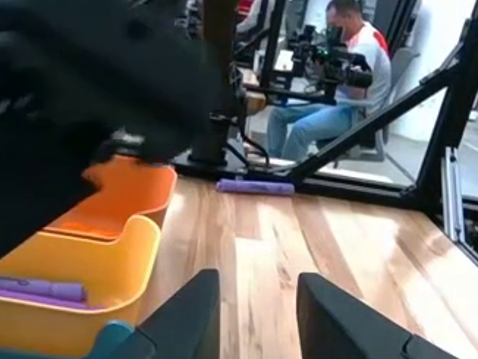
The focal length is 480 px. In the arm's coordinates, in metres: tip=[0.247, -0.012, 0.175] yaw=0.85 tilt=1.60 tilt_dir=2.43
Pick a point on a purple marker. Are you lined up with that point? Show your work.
Purple marker: pixel (24, 287)
Spot straight below the gripper: below the picture
Error right in the picture ~ -0.147 m
Error up in the picture ~ 0.232 m
Picture right, in the arm's axes = (cos(yaw), sin(yaw)) = (cos(0.85), sin(0.85)) = (0.660, 0.751)
Picture up, in the arm's axes = (-sin(yaw), cos(yaw)) = (-0.751, 0.660)
Move = error right * picture right + error up * picture up = -0.147 * (0.660, 0.751) + 0.232 * (-0.751, 0.660) = (-0.271, 0.043) m
Target = tip + move = (0.247, -0.012) + (-0.271, 0.043) = (-0.024, 0.031) m
Distance to move = sqrt((-0.271)**2 + 0.043**2) = 0.274 m
Lined up (within 0.02 m)? 0.274 >= 0.02, so no
